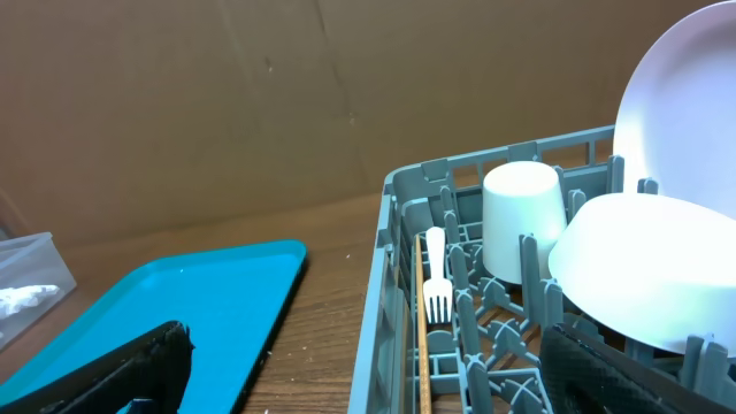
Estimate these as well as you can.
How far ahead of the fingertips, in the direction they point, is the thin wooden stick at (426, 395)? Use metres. 0.108 metres
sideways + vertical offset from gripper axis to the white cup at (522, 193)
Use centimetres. 12.0 centimetres to the right / 3.9 centimetres down
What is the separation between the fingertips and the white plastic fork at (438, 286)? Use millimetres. 247 millimetres
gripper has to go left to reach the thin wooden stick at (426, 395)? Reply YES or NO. NO
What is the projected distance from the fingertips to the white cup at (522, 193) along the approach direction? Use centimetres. 19.3 centimetres
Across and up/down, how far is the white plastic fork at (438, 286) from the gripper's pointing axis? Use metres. 0.064 metres to the right / 0.131 metres down
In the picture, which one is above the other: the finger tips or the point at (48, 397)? the finger tips
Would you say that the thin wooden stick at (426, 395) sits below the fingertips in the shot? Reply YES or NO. YES
